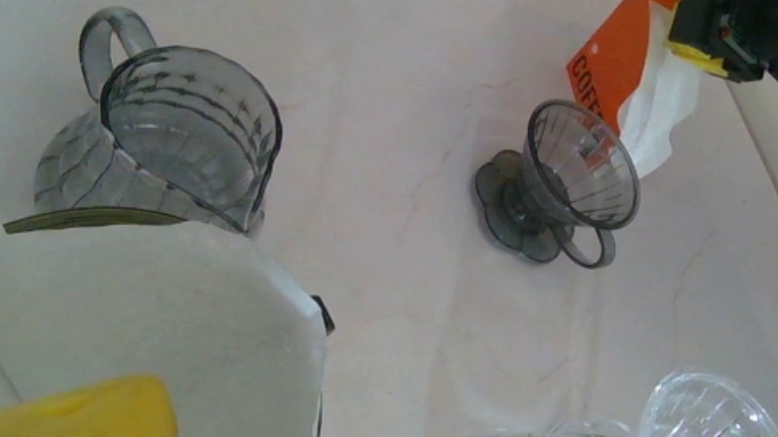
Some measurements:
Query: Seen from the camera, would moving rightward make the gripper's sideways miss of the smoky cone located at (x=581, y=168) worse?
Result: No
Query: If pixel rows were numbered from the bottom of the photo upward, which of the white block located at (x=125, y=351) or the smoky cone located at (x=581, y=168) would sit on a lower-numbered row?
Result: The white block
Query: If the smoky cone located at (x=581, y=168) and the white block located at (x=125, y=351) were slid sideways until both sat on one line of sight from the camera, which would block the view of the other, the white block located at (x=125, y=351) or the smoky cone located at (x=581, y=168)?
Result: The white block
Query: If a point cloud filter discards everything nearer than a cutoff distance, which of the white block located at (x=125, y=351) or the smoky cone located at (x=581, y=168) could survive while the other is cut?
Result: The smoky cone
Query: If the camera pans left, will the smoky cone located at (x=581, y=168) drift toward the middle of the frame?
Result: No
